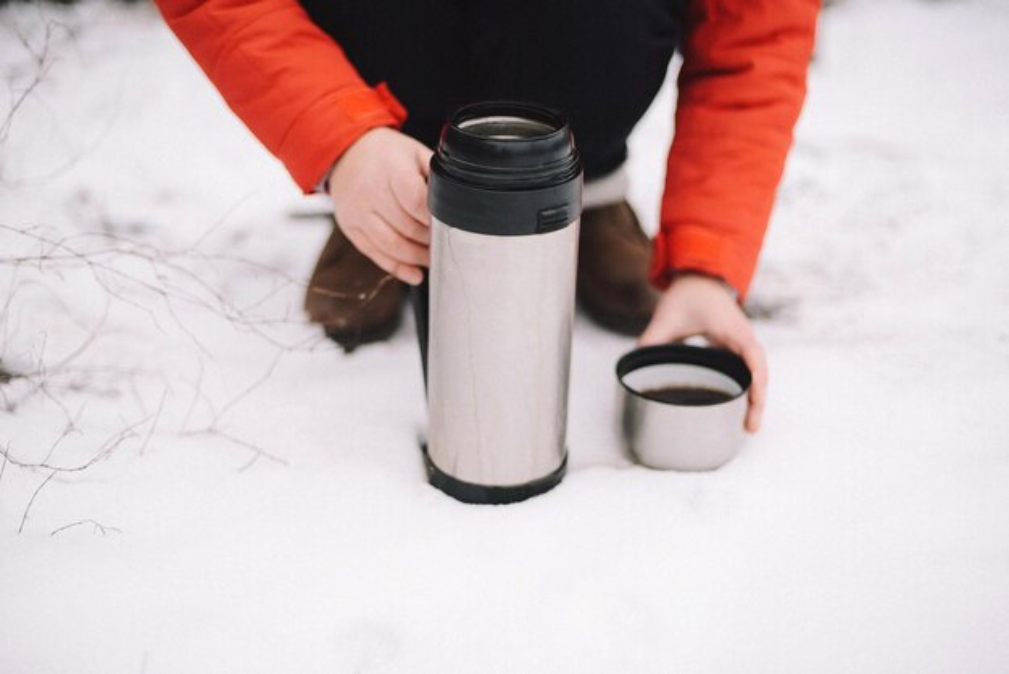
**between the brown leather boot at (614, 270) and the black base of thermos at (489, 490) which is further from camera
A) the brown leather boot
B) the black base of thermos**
A

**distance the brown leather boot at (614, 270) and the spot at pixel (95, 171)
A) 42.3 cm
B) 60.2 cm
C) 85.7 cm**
B

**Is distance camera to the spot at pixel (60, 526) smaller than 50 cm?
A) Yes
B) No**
B

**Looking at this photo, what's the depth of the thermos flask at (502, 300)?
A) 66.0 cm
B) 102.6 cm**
B

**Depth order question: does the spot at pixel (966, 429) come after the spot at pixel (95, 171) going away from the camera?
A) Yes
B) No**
B

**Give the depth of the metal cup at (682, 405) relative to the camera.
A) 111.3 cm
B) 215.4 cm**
A

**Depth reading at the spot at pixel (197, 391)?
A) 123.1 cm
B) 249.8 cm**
A

